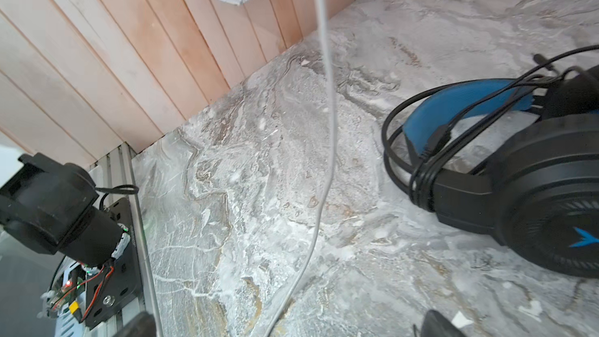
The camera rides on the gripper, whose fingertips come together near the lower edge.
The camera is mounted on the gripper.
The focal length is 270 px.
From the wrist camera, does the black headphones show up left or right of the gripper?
Right.

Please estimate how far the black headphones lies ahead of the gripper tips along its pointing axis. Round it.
~6 centimeters.

